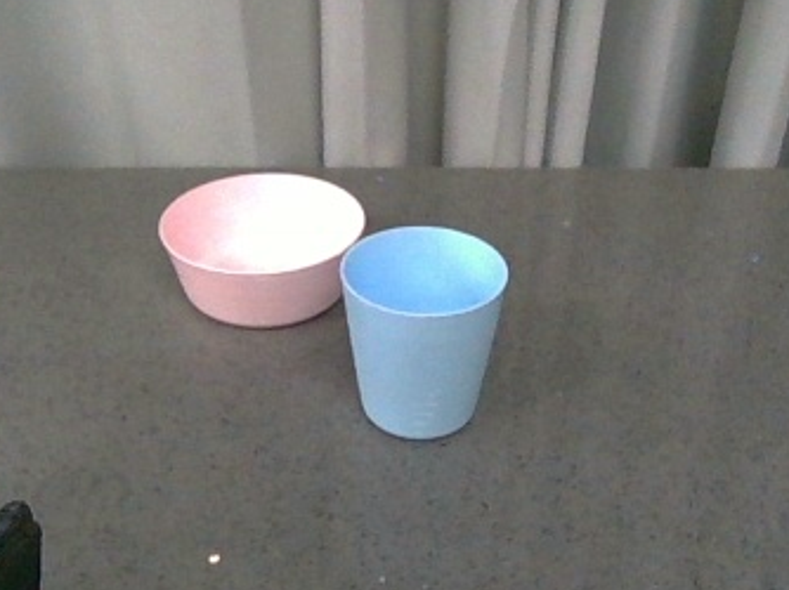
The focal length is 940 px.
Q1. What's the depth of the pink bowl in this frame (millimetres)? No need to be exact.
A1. 610

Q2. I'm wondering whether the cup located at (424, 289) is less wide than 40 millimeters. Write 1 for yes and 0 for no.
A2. 0

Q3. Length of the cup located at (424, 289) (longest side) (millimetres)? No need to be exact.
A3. 105

